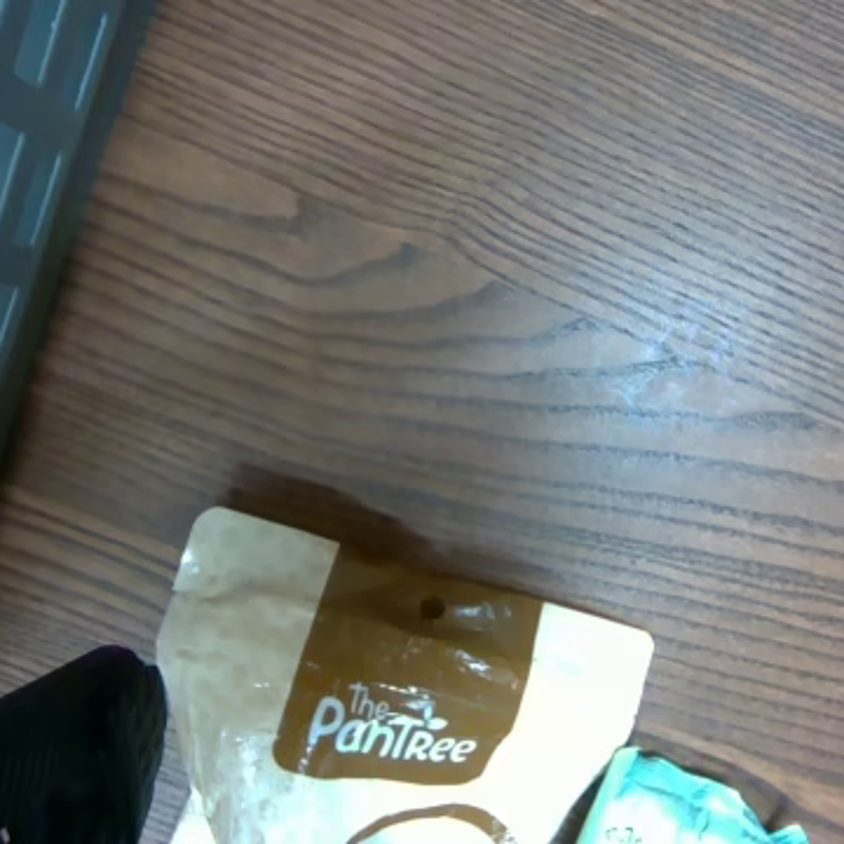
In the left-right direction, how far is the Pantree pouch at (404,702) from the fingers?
Measured left/right from the fingertips, the Pantree pouch at (404,702) sits 0.032 m to the left.

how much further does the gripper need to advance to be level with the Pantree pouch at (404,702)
Projected onto the approach axis, the distance from the fingertips to the Pantree pouch at (404,702) comes to 0.097 m.

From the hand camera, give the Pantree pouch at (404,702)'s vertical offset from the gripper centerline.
On the wrist cam picture, the Pantree pouch at (404,702) is away from where the fingers aim, vertically, by 0.103 m down.

